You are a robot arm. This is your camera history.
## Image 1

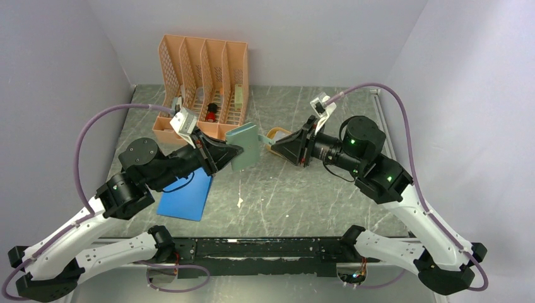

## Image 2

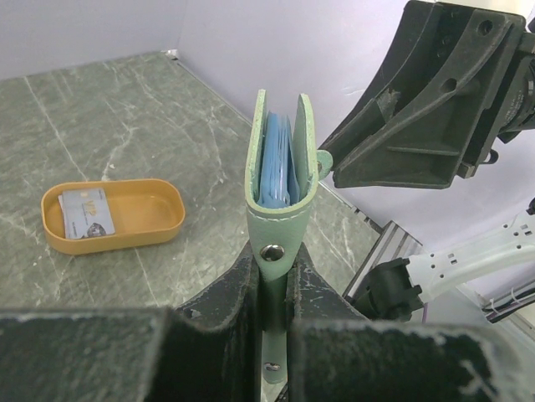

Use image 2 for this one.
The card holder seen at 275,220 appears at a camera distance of 99 mm.
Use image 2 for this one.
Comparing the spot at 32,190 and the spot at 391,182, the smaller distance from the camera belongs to the spot at 391,182.
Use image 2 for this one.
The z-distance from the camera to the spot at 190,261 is 587 mm.
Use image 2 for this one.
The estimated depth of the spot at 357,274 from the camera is 701 mm.
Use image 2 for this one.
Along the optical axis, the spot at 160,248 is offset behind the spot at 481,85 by 394 mm.
